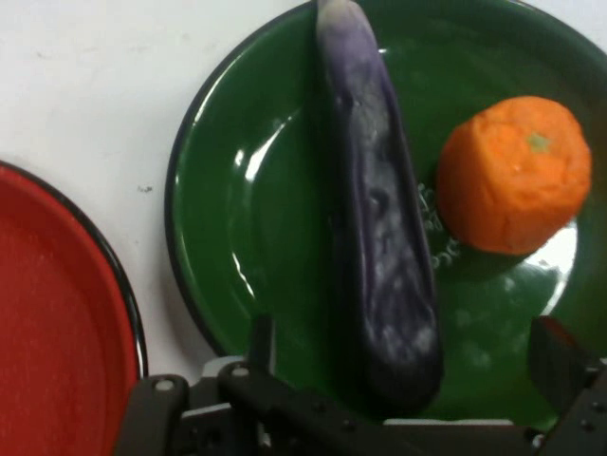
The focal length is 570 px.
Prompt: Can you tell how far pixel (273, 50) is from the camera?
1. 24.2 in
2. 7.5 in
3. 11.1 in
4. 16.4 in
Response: 3

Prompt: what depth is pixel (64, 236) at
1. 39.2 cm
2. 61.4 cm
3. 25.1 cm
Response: 3

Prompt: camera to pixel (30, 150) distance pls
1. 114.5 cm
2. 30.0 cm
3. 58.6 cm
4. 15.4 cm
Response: 2

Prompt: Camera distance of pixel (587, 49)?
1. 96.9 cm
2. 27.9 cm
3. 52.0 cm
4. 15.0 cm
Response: 2

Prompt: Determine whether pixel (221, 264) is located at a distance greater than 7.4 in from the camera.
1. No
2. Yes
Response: 2

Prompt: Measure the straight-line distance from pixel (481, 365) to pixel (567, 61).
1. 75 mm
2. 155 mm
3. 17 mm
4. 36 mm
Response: 2

